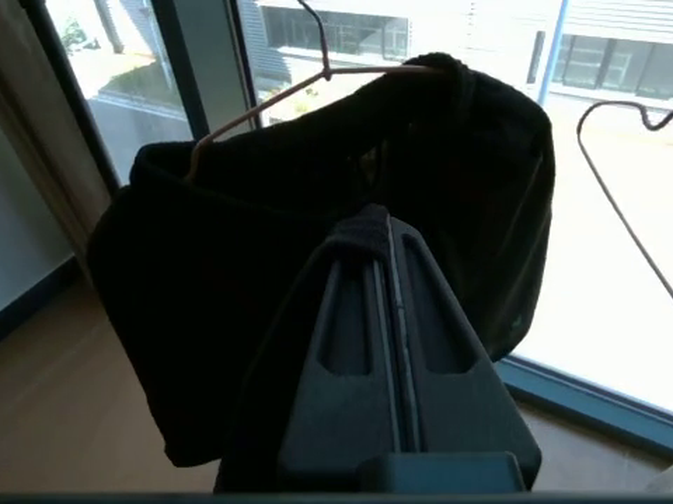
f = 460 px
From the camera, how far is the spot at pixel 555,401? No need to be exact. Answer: 48 in
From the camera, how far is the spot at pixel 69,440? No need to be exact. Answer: 53 in
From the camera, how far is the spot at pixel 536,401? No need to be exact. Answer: 49 in
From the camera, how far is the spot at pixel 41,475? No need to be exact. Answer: 50 in
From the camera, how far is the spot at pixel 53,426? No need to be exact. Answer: 54 in
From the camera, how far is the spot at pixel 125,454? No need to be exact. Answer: 51 in
